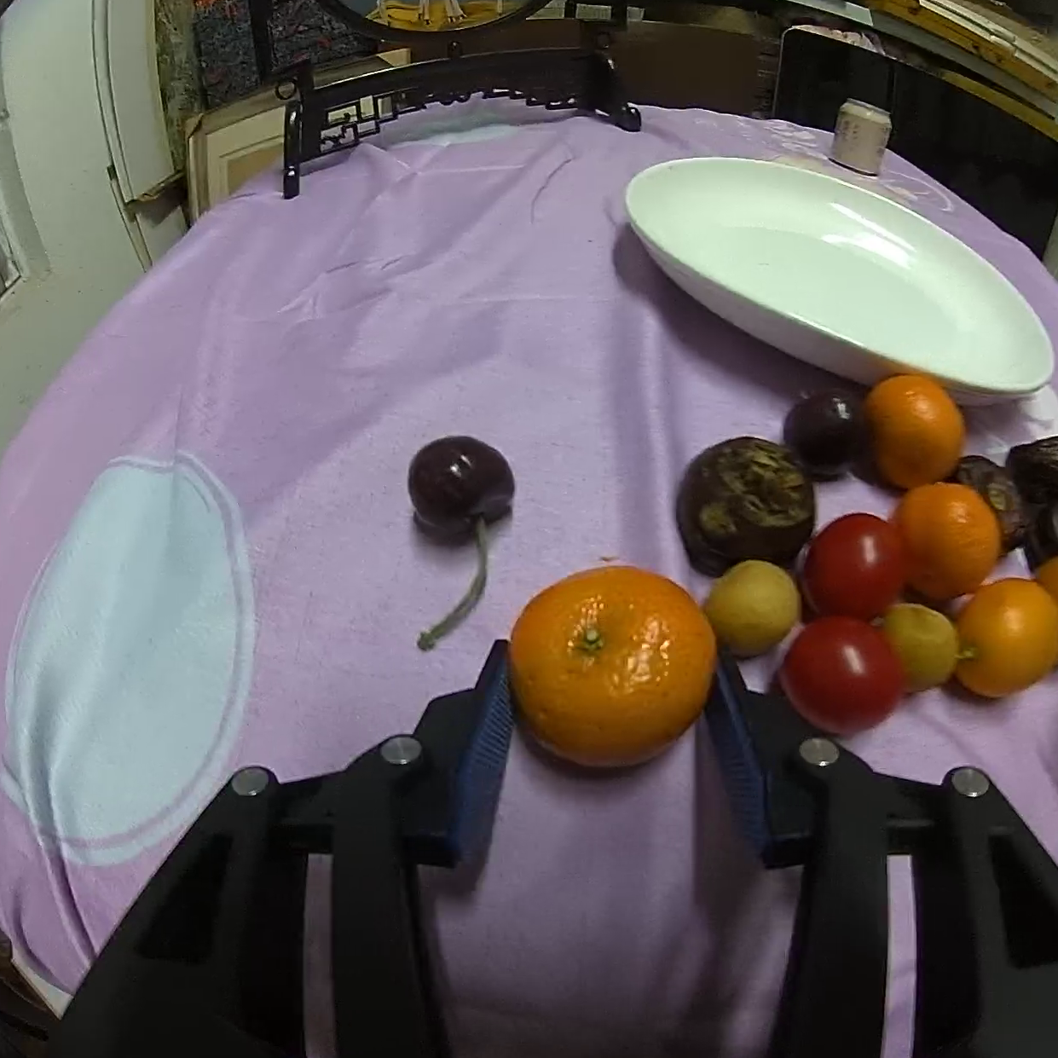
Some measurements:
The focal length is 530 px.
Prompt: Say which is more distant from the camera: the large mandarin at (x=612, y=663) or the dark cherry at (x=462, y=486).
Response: the dark cherry

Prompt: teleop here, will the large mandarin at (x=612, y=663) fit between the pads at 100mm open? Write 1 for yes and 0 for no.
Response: 1

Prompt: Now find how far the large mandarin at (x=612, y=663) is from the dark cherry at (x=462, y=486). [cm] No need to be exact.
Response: 6cm

